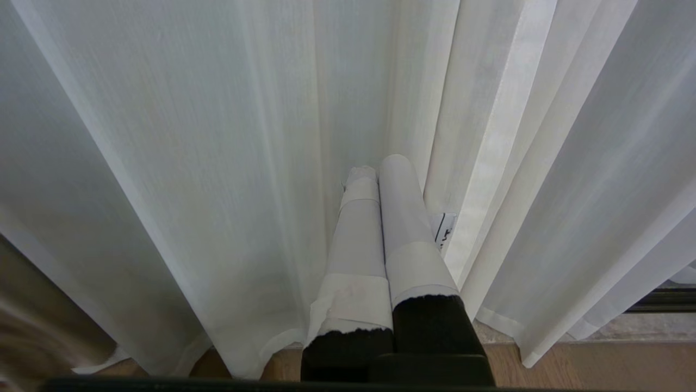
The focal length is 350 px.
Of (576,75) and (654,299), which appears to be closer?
(576,75)

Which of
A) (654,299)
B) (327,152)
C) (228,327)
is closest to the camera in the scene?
(327,152)

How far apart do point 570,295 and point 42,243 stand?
0.936 metres

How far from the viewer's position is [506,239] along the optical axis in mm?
492

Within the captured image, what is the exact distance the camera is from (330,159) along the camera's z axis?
49.1 cm

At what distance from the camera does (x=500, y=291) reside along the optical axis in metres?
0.846

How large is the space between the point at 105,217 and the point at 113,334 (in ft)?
1.000

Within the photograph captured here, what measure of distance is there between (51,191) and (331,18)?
440mm

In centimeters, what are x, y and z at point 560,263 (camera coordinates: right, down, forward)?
(42.7, 13.4, 70.6)

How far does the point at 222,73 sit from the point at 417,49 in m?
0.222

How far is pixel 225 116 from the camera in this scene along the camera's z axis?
17.21 inches

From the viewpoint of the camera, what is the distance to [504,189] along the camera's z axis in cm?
42.2

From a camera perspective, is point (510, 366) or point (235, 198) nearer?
point (235, 198)

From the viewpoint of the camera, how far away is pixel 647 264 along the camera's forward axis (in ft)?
2.177

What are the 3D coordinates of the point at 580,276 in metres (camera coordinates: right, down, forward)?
(0.451, 0.155, 0.679)

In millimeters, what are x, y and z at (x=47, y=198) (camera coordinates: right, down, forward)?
(-415, 1, 474)

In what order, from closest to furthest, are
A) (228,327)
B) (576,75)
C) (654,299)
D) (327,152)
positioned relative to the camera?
(576,75)
(327,152)
(228,327)
(654,299)

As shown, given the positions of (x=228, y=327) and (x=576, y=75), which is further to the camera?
(x=228, y=327)

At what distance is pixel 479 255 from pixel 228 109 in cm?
40.2

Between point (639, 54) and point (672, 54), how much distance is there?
39 mm

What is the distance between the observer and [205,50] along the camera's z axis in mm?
380

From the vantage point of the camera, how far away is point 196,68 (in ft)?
1.279

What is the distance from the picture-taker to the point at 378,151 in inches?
18.19
